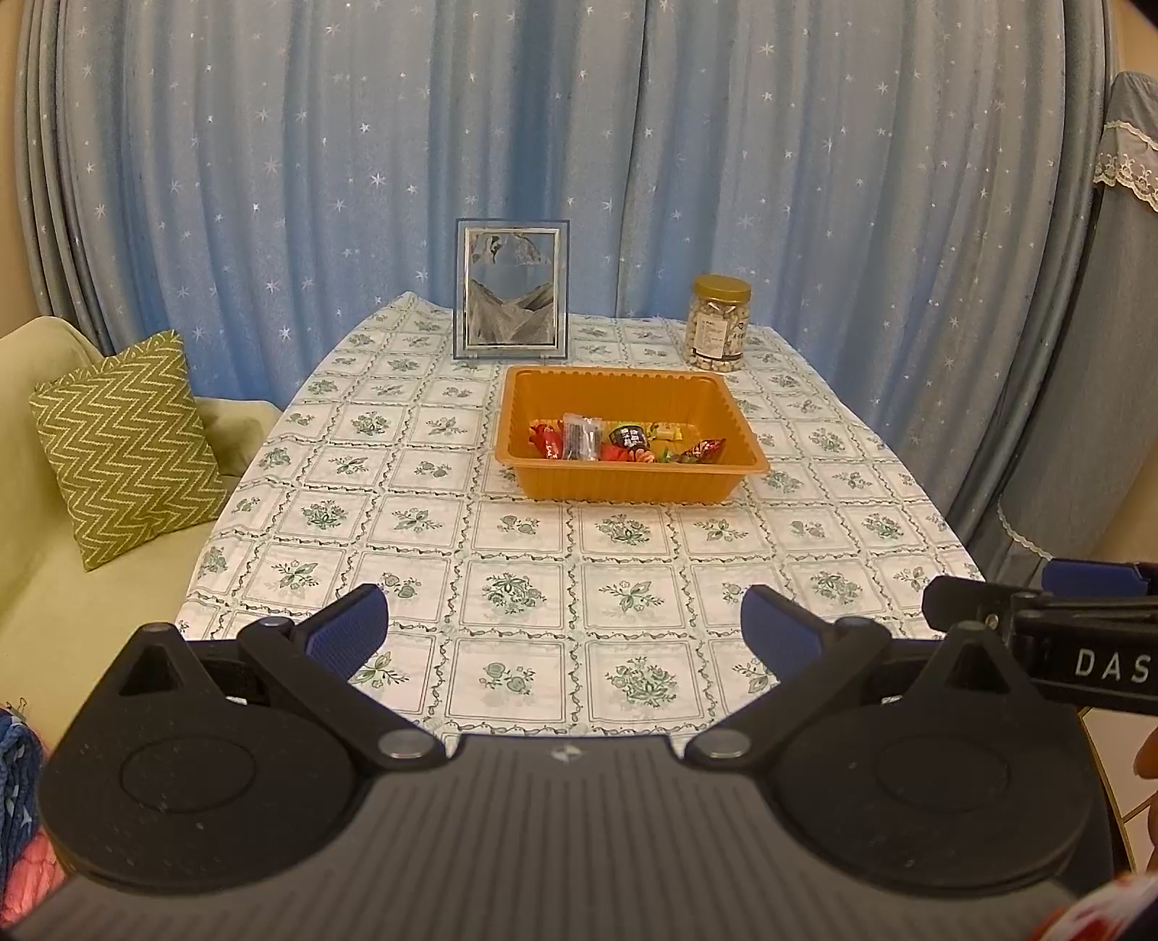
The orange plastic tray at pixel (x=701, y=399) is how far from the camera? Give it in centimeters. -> It's about 68.4 cm away.
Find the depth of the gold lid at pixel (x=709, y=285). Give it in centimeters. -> About 79.8 cm from the camera.
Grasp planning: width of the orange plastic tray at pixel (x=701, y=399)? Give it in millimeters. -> 274 mm
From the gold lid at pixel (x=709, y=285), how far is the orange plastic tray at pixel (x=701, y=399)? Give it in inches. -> 9.1 in or so.
